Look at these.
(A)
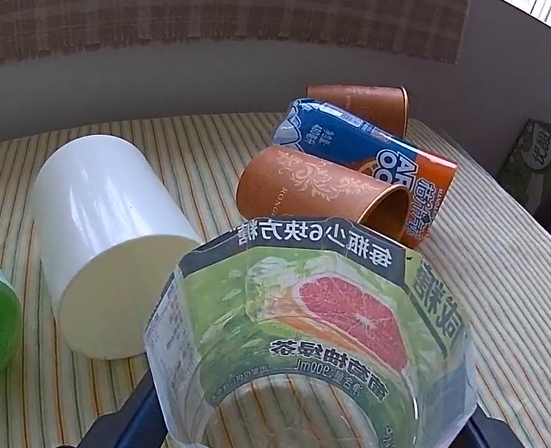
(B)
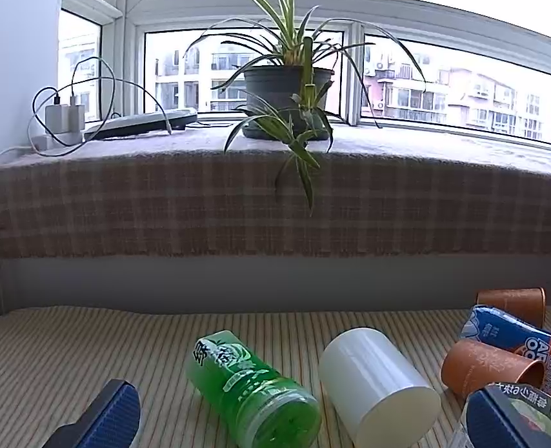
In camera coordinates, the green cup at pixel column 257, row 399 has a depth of 9.9 in.
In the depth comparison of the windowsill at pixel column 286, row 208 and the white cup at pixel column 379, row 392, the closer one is the white cup.
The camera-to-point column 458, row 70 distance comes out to 47.4 in.
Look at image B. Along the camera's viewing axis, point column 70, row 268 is 19.9 in out.
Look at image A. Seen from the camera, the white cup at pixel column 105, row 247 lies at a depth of 5.2 in.
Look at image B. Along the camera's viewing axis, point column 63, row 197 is 18.7 in out.
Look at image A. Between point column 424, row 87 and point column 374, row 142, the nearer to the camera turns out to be point column 374, row 142.
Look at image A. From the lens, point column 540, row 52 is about 20.6 in away.
